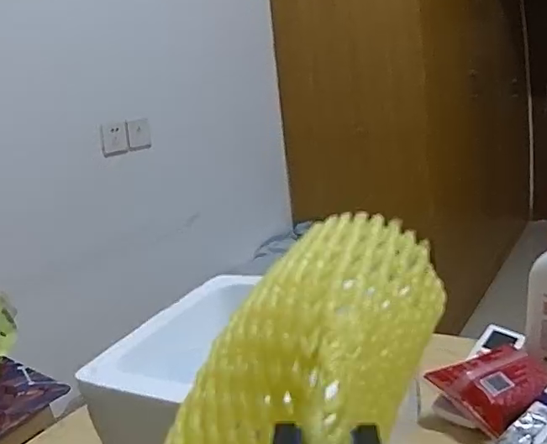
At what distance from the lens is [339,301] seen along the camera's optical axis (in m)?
0.13

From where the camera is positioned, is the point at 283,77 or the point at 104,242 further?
the point at 283,77

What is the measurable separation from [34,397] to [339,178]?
1.50m

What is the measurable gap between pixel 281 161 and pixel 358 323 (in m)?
1.89

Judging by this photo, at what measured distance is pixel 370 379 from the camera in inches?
4.64

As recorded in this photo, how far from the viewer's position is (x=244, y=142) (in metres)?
1.81

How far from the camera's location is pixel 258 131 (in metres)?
1.88

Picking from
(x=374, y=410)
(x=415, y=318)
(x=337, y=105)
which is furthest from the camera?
(x=337, y=105)

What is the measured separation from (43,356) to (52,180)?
0.44m

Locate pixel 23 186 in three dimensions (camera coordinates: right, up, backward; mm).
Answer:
(-601, 103, -1142)

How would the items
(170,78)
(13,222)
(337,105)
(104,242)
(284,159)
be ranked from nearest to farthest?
1. (13,222)
2. (104,242)
3. (170,78)
4. (337,105)
5. (284,159)

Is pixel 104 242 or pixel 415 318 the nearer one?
pixel 415 318

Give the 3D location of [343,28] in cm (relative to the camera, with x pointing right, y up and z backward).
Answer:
(23.4, 70.2, -175.5)

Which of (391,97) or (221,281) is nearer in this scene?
(221,281)

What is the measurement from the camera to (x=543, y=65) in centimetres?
350.4

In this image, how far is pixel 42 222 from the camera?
1.19 metres

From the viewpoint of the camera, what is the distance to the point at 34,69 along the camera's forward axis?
114.4 cm

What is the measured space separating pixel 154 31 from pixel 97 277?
73.4 cm

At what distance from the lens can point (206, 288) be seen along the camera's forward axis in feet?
1.37

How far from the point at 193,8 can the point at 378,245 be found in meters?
1.61

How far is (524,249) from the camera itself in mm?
3161

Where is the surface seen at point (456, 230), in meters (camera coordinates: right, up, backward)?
(0.736, -0.021, -1.993)

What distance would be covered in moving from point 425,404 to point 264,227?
147.9 centimetres
